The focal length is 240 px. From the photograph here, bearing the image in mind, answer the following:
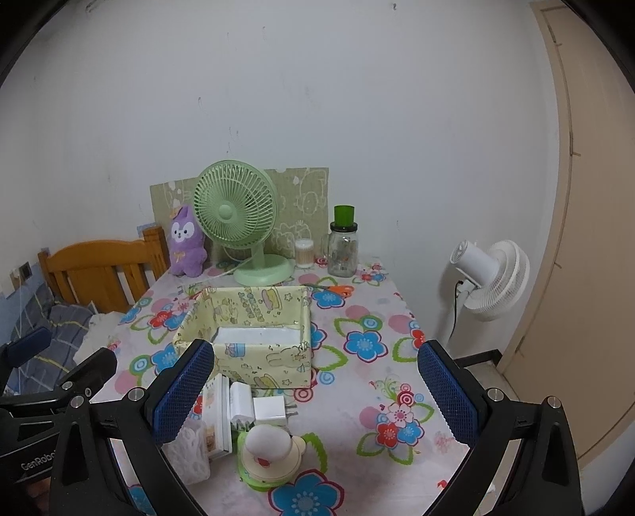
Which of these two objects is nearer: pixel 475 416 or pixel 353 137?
pixel 475 416

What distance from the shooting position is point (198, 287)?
623mm

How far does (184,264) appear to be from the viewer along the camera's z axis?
65.4 centimetres

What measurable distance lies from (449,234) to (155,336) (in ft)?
3.06

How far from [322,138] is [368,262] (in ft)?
1.30

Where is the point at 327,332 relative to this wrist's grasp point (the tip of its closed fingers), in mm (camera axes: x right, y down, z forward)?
(21, 81, 331)

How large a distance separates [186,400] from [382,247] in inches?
30.40

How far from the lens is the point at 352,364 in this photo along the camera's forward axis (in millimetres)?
385

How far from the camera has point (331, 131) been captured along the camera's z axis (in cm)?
61.9

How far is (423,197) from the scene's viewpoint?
0.72m

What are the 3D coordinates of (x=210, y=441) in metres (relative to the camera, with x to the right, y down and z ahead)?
(-0.128, 0.207, 0.225)

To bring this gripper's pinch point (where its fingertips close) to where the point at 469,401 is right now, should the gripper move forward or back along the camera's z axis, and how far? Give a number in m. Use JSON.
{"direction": "back", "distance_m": 0.067}

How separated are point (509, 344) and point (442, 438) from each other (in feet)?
3.94

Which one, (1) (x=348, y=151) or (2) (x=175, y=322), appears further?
(1) (x=348, y=151)

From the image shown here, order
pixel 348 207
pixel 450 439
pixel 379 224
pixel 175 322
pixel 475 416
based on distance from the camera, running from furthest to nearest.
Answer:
pixel 379 224
pixel 348 207
pixel 175 322
pixel 450 439
pixel 475 416

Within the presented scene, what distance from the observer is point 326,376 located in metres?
0.36

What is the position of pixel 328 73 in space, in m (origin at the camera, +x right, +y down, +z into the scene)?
(0.038, -0.571, 0.532)

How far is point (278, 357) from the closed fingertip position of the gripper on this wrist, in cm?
19.4

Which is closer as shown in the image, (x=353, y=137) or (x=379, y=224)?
(x=353, y=137)

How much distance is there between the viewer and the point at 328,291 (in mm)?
596

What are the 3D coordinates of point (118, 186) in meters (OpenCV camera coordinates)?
(-0.711, -0.308, 0.625)

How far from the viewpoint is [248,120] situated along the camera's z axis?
1.934 feet

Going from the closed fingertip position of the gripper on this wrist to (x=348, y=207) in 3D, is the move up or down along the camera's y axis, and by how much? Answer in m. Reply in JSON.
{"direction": "up", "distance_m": 0.195}

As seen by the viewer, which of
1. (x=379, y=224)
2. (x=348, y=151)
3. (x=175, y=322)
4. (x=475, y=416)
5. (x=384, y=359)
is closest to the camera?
(x=475, y=416)

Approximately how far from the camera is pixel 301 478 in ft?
0.70

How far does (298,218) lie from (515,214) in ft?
2.91

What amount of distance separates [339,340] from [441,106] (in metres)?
0.76
